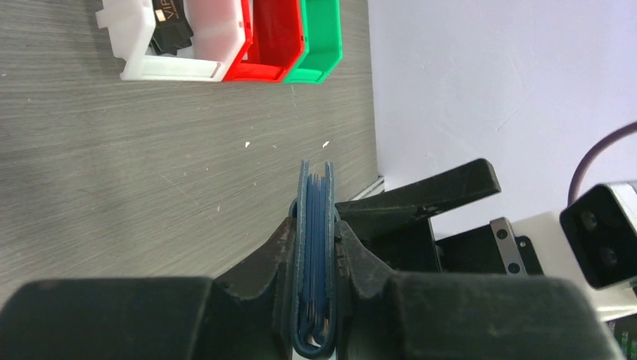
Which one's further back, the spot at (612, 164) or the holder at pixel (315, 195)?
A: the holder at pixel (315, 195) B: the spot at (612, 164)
B
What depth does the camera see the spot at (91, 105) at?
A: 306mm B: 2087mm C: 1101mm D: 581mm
A
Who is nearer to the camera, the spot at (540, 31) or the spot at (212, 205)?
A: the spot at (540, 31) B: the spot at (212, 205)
B
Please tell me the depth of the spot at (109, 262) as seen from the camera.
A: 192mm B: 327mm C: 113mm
B
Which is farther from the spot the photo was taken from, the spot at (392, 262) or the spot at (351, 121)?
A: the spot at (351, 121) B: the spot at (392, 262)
A
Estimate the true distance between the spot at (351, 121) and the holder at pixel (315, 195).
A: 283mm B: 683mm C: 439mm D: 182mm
B
